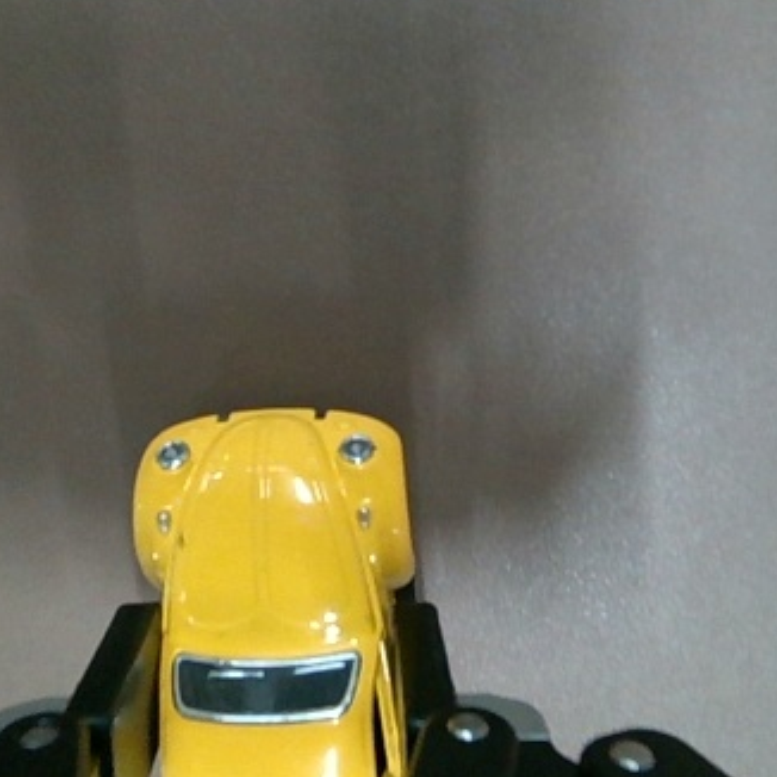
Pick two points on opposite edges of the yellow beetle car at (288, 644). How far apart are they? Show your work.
Physical size ≈ 3.3 cm
Edge pixels: (163, 644), (394, 644)
Apparent size = 394 - 163 = 231 px
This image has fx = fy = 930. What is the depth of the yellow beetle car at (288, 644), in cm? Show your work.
Depth = focal length × physical size / apparent size = 930 × 3.3 / 231 = 13.3 cm
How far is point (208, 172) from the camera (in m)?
0.157
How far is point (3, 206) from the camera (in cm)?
16.2
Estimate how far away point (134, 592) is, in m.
0.171
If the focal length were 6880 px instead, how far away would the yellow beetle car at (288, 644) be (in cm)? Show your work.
Depth = focal length × physical size / apparent size = 6880 × 3.3 / 231 = 98.3 cm
